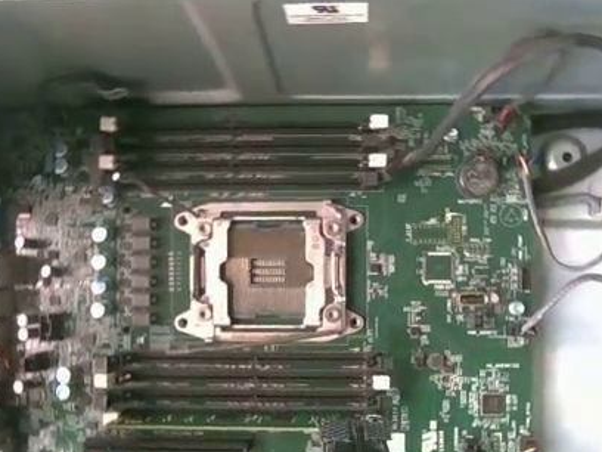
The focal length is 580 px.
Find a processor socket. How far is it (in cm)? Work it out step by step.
Pixel: (267, 260)
Edges: (191, 271), (346, 271)
Size in pixels = 346 - 191 = 155 px
Real size: about 8.5 cm
Distance from the camera = focal length * real size / size in pixels = 580 * 8.5 / 155 = 31.8 cm
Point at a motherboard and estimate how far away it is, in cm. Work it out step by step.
Pixel: (244, 285)
Edges: (5, 337), (532, 298)
Size in pixels = sqrt((532 - 5)^2 + (337 - 298)^2) = 528 px
Real size: about 29.3 cm
Distance from the camera = focal length * real size / size in pixels = 580 * 29.3 / 528 = 32.2 cm
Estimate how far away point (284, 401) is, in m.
0.316
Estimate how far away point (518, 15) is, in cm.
21.1
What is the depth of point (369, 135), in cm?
30.5
